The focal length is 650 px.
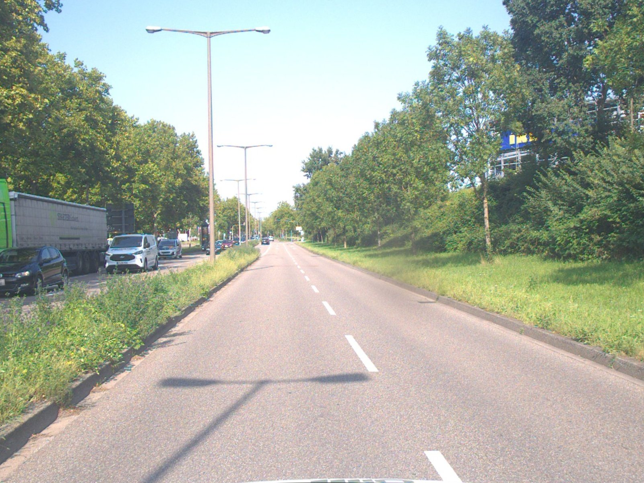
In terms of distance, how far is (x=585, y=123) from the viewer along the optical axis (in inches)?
1137

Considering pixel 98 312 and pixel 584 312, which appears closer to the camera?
pixel 98 312

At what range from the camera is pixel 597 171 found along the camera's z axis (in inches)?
998

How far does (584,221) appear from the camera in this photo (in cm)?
2188

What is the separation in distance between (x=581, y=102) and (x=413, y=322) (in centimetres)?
1989

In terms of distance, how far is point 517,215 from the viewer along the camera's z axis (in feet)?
111

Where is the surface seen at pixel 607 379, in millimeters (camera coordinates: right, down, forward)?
(3277, 1503, 7425)

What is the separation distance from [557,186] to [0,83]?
2259cm

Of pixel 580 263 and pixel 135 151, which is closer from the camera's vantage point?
pixel 580 263

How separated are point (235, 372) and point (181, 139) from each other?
73.6 m

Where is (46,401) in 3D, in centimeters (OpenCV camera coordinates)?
(-233, 130, 554)

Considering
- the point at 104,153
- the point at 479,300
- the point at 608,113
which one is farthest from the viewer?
the point at 104,153

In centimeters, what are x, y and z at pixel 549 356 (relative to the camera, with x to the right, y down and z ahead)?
(318, 152, 905)

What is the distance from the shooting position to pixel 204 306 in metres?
15.3

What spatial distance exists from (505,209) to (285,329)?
31299 millimetres

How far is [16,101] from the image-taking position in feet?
75.9

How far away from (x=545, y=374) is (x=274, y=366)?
10.8 feet

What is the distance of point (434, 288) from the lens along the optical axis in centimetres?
1839

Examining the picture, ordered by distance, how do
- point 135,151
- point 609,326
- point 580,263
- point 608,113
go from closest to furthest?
1. point 609,326
2. point 580,263
3. point 608,113
4. point 135,151

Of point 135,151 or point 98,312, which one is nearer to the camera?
point 98,312

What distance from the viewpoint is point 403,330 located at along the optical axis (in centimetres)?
1139

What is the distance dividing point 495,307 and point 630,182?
962 cm

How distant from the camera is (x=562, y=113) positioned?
2856 cm
